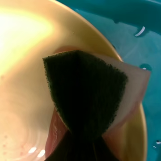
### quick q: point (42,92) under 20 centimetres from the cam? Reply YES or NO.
YES.

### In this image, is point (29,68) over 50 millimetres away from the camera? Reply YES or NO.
YES.

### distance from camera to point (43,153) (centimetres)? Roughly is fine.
Around 11 centimetres.

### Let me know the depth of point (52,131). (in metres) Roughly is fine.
Around 0.11 metres.

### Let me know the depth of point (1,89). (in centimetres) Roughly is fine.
Around 11 centimetres.

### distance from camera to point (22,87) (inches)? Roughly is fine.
Around 4 inches.

